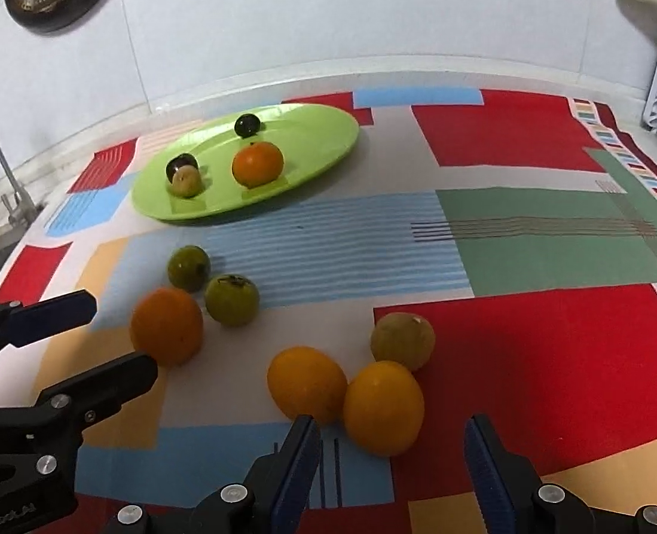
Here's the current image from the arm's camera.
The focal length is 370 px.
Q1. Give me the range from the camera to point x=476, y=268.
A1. 20.1 centimeters

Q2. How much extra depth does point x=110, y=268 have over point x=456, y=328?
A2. 8.7 centimeters

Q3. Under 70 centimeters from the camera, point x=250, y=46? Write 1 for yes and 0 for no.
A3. 1

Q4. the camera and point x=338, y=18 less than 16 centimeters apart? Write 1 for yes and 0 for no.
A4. 0

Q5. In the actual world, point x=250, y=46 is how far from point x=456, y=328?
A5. 41.1 centimeters

